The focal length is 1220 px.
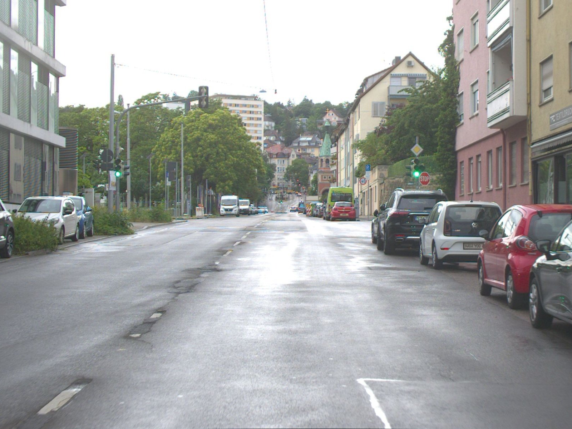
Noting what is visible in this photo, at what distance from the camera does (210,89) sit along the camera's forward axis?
180 feet

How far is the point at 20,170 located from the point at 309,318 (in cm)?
3785

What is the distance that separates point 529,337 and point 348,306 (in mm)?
3529

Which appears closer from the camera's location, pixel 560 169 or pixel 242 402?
pixel 242 402

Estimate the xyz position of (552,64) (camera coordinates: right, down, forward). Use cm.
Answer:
(808, -451, 3704)

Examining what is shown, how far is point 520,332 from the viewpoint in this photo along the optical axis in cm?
1442

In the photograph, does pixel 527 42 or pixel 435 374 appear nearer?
pixel 435 374

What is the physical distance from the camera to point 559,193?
1403 inches

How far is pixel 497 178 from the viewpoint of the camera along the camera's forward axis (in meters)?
47.9

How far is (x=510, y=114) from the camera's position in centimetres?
4108

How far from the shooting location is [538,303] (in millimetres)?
14665

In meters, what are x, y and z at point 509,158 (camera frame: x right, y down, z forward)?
(8.34, -2.08, 45.62)

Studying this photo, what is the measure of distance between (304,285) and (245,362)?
990 cm

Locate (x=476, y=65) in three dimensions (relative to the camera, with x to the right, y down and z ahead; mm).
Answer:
(8289, -6448, 53217)

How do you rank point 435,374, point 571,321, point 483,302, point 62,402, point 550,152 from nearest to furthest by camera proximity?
point 62,402
point 435,374
point 571,321
point 483,302
point 550,152

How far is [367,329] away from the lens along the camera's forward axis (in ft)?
47.3

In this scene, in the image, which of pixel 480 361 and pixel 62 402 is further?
pixel 480 361

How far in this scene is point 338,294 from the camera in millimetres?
19363

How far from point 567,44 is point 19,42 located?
82.7ft

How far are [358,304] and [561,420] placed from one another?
28.2ft

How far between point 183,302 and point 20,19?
119ft

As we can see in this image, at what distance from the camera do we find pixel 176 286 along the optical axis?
20485 mm

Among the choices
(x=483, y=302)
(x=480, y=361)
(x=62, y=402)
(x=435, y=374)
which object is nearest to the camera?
(x=62, y=402)
